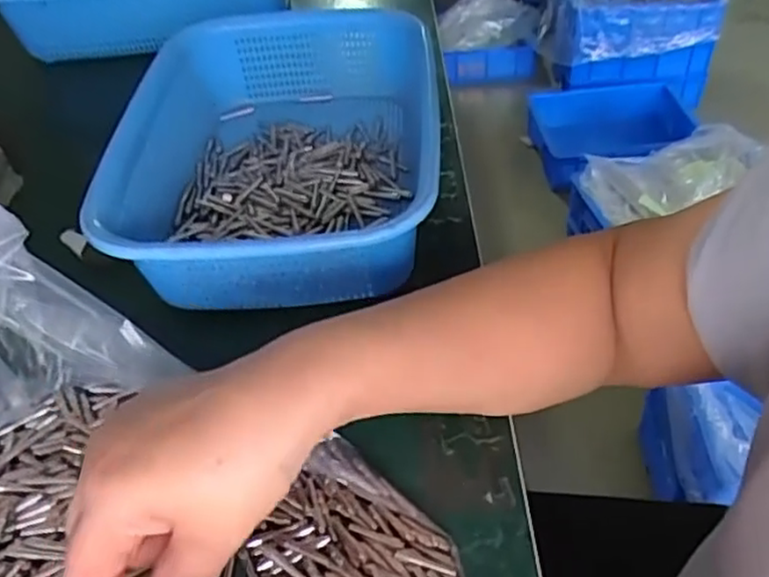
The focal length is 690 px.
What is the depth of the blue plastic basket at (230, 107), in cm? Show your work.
Endpoints: (89, 184), (439, 182)
Real span: about 25.4 cm
Apparent span = sqrt((439 - 89)^2 + (184 - 182)^2) = 350 px
Depth = focal length * real span / apparent span = 690 * 25.4 / 350 = 50.1 cm
